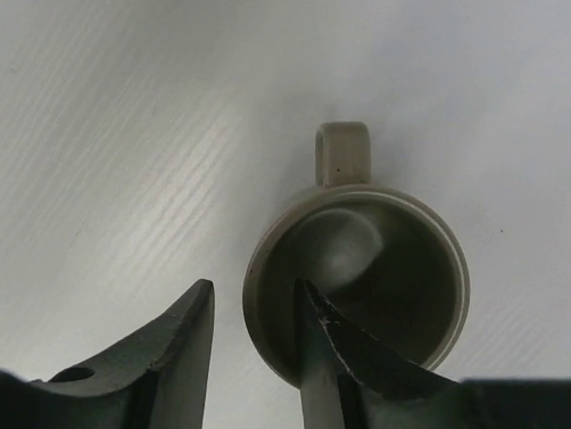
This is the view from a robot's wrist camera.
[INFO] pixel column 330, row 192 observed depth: 12.8 centimetres.
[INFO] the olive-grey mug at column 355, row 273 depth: 17.3 centimetres.
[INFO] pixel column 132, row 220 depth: 17.9 centimetres.
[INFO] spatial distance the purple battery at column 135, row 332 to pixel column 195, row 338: No purple battery visible.
